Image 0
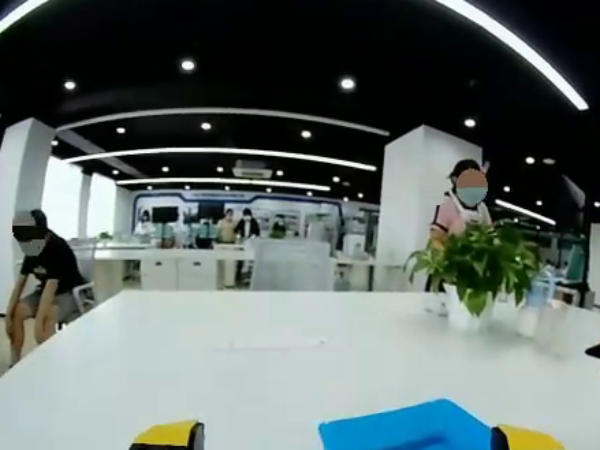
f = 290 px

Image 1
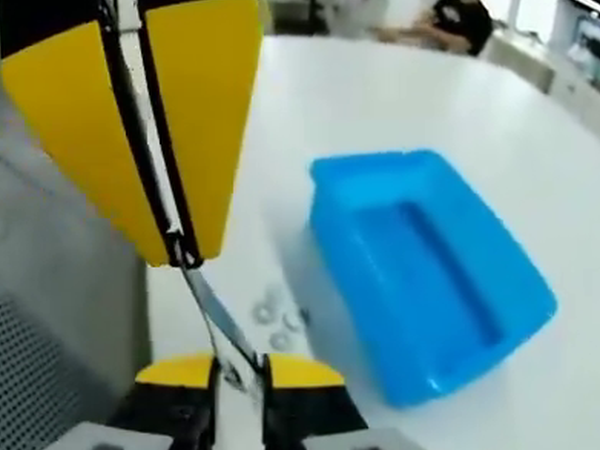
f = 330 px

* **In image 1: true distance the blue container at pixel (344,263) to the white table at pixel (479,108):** 0.512 metres
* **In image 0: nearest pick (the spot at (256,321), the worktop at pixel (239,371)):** the worktop at pixel (239,371)
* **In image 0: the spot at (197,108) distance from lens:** 3.478 metres
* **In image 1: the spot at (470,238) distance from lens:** 0.229 metres
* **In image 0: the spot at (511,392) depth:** 0.332 metres
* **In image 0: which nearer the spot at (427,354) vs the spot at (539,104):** the spot at (427,354)
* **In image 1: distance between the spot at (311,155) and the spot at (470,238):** 0.174 metres
